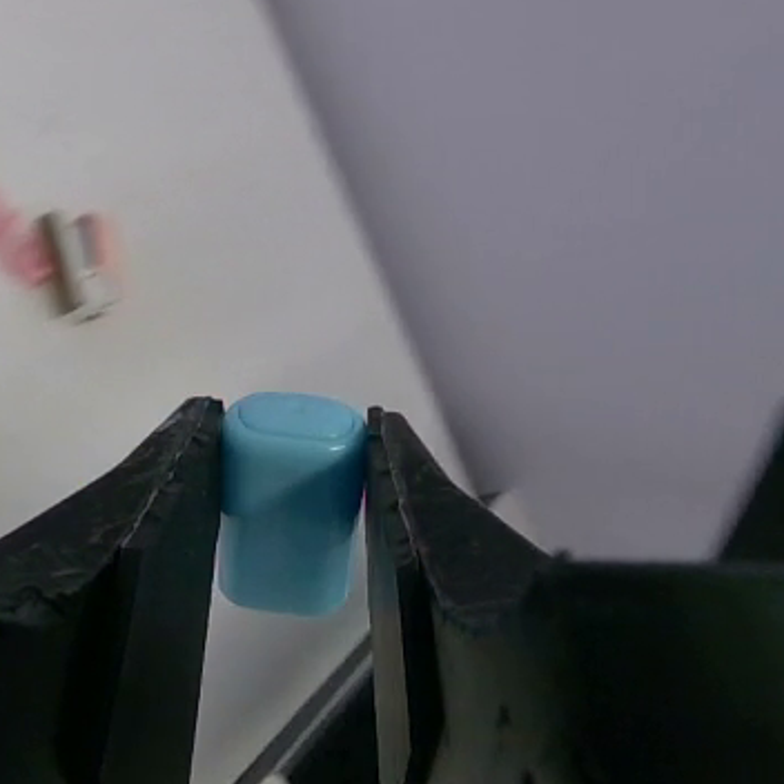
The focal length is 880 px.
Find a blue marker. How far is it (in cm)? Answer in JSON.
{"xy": [295, 448], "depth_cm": 13.6}
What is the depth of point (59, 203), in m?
0.524
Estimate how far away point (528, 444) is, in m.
0.797
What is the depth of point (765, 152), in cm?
64.0
